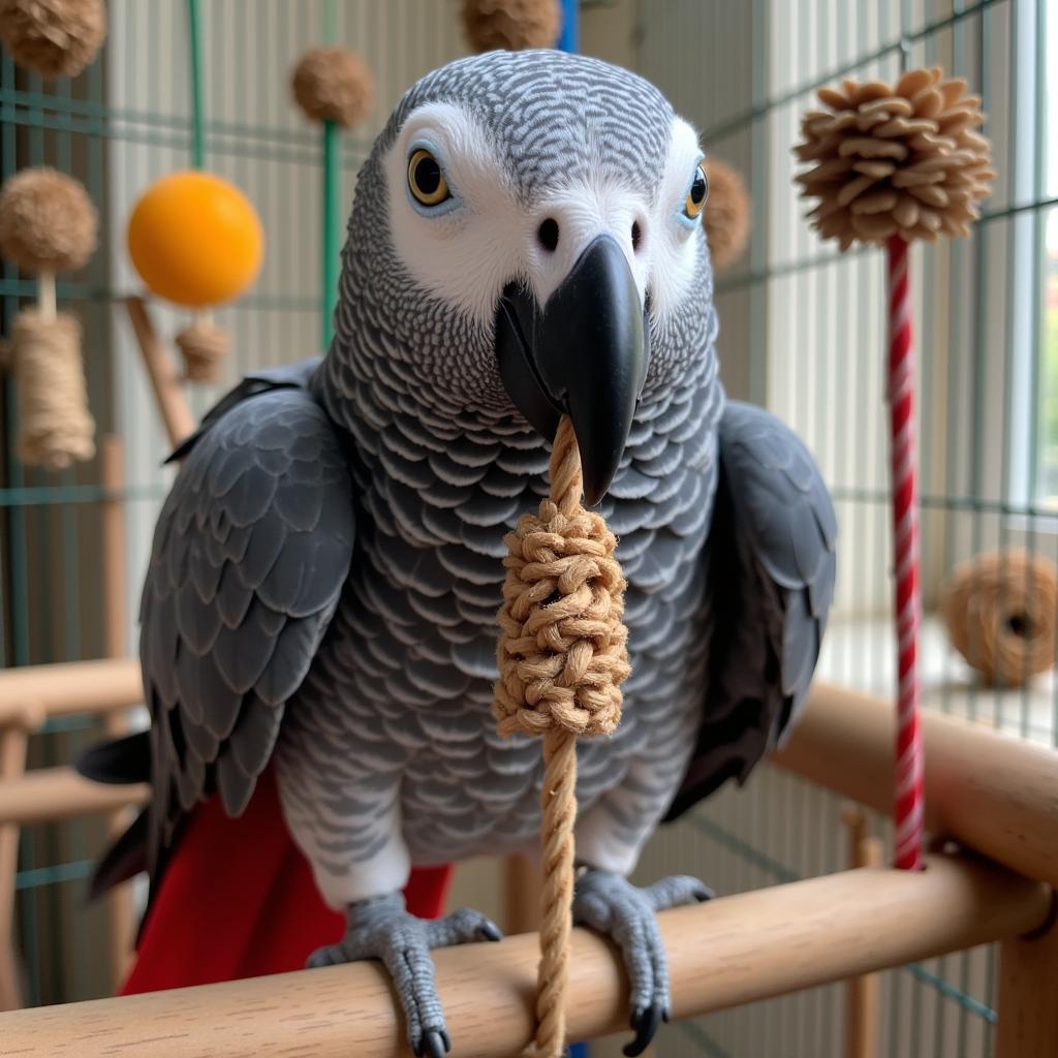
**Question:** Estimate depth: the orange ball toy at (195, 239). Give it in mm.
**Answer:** Looks like 543 mm.

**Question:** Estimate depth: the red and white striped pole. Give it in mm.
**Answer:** Looks like 400 mm.

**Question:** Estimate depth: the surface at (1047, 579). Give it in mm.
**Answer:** Looks like 657 mm.

